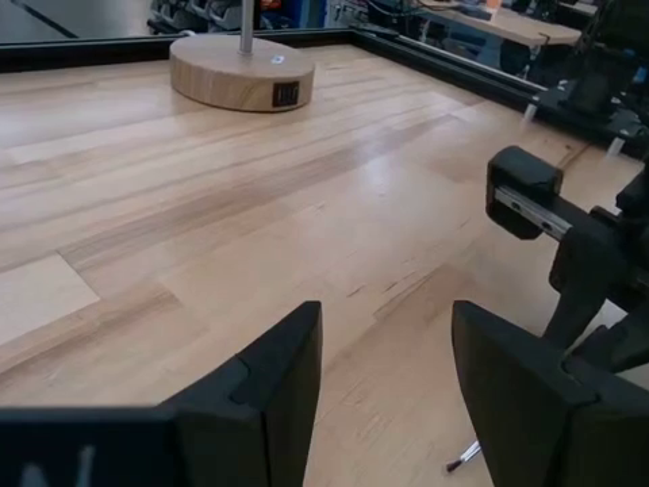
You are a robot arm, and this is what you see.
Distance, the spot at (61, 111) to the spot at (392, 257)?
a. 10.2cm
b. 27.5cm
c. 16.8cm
b.

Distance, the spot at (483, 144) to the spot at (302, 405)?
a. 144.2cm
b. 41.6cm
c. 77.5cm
b.

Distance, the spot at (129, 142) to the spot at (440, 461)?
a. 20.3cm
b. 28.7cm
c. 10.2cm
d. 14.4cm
b.

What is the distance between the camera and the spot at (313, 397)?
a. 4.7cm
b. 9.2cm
b.

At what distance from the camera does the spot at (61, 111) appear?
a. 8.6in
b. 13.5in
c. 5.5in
b.

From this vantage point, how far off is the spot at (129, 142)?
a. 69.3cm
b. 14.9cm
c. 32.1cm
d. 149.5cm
c.

